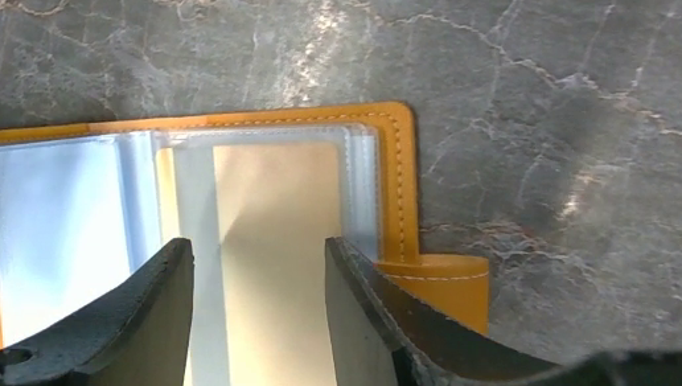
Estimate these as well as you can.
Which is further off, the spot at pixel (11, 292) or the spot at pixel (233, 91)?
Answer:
Ranking the spot at pixel (11, 292) and the spot at pixel (233, 91) by depth, the farther comes out as the spot at pixel (11, 292).
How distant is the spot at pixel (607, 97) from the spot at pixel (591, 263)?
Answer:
Straight-line distance, the spot at pixel (591, 263) to the spot at pixel (607, 97): 0.040 metres.
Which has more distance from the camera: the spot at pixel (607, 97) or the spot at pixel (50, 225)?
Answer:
Depth comparison of the spot at pixel (50, 225) and the spot at pixel (607, 97): the farther is the spot at pixel (50, 225).
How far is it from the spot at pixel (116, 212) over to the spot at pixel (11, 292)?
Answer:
In the real scene, the spot at pixel (116, 212) and the spot at pixel (11, 292) are separated by 0.057 metres, point to point.
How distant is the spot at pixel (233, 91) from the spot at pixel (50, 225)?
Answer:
The 3D distance between the spot at pixel (50, 225) and the spot at pixel (233, 91) comes to 0.079 metres.
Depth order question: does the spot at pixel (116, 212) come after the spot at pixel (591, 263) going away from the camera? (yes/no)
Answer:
yes
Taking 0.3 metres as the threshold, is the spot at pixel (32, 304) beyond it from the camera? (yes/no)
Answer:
no
